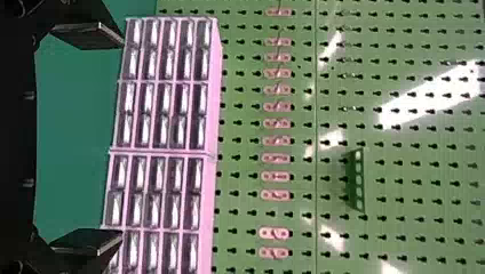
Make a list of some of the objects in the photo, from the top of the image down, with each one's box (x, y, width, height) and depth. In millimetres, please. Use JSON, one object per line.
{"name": "green pegboard", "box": [157, 0, 328, 274], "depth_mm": 670}
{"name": "pink storage rack", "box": [102, 17, 120, 257], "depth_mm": 533}
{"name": "pink plastic clip", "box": [265, 38, 27, 9], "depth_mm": 737}
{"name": "pink plastic clip", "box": [265, 53, 27, 10], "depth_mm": 729}
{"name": "pink plastic clip", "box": [264, 68, 28, 12], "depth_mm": 722}
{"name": "pink plastic clip", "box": [263, 83, 29, 12], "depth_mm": 714}
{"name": "pink plastic clip", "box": [263, 102, 29, 10], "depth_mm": 709}
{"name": "pink plastic clip", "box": [263, 118, 28, 11], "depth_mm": 700}
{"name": "pink plastic clip", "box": [263, 136, 28, 10], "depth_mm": 697}
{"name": "green terminal block", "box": [344, 148, 22, 65], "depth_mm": 643}
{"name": "pink plastic clip", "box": [262, 153, 29, 11], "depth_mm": 688}
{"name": "pink plastic clip", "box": [261, 171, 30, 12], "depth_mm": 681}
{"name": "pink plastic clip", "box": [261, 190, 30, 11], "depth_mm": 673}
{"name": "pink plastic clip", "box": [259, 227, 30, 13], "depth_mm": 658}
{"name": "pink plastic clip", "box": [259, 247, 30, 12], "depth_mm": 650}

